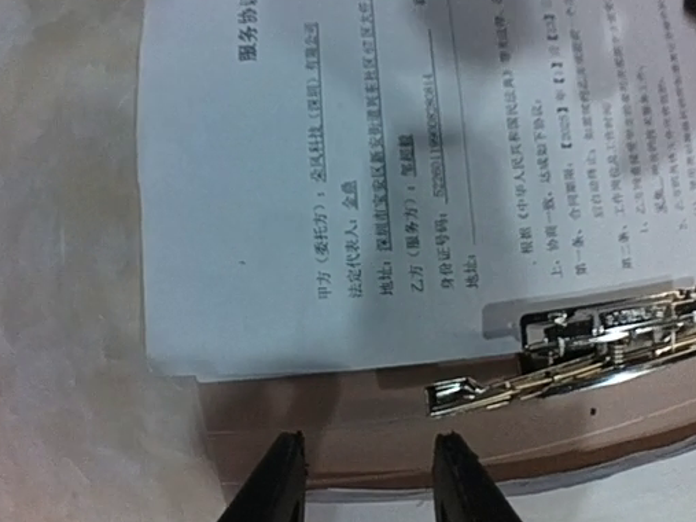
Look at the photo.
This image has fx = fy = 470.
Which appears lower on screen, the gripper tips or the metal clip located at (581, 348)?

the gripper tips

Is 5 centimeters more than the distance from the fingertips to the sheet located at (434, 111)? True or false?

false

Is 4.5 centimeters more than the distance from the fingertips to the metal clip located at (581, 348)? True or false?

false

